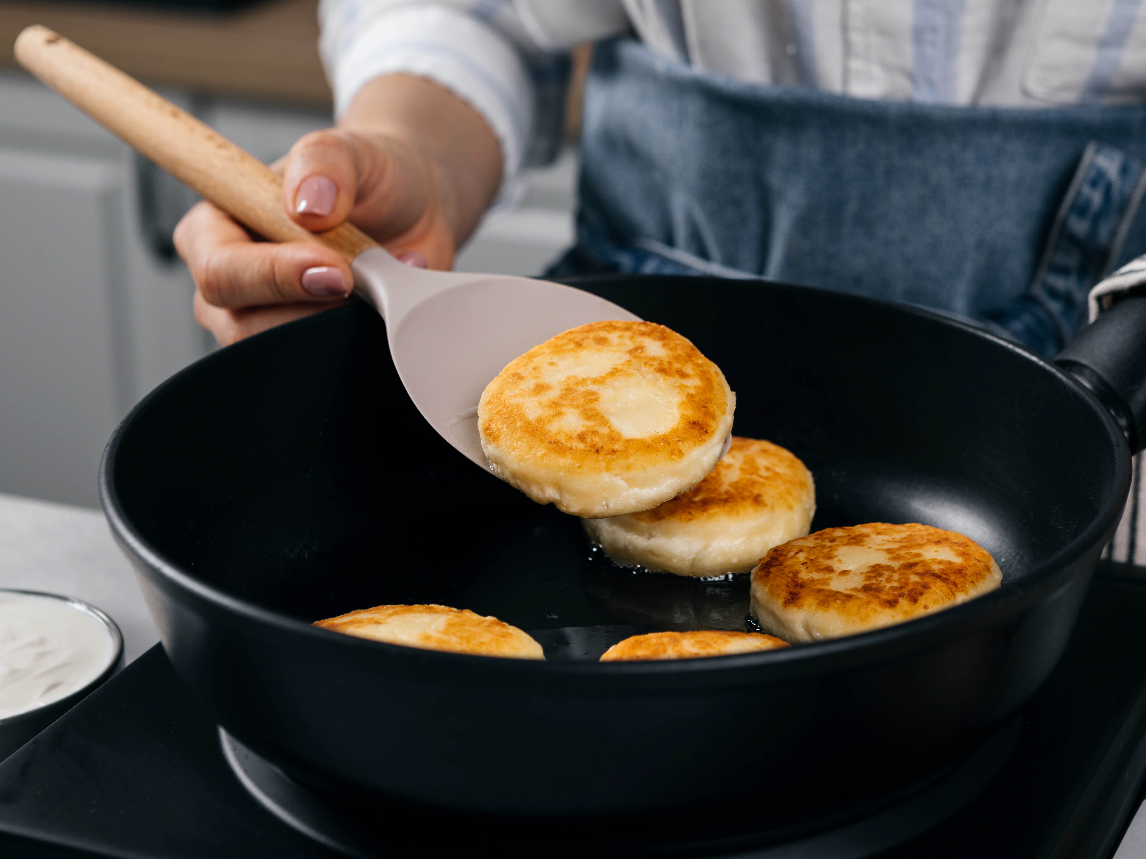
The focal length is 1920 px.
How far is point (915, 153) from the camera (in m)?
0.75
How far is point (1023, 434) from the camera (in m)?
0.60
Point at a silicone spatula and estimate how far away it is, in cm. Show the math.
Pixel: (406, 298)
Opposite edges: (18, 42), (511, 357)
Span in the image = sqrt((511 - 18)**2 + (357 - 42)**2) = 585 px
Physical span ~ 19.5 cm
Distance = focal length * physical span / span in the image = 1920 * 19.5 / 585 = 64.0 cm
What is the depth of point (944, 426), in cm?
63.2
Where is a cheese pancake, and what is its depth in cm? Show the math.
Pixel: (607, 419)
Opposite edges: (480, 433), (733, 402)
Span in the image = sqrt((733 - 480)**2 + (433 - 402)**2) = 255 px
Physical span ~ 7.6 cm
Distance = focal length * physical span / span in the image = 1920 * 7.6 / 255 = 57.2 cm
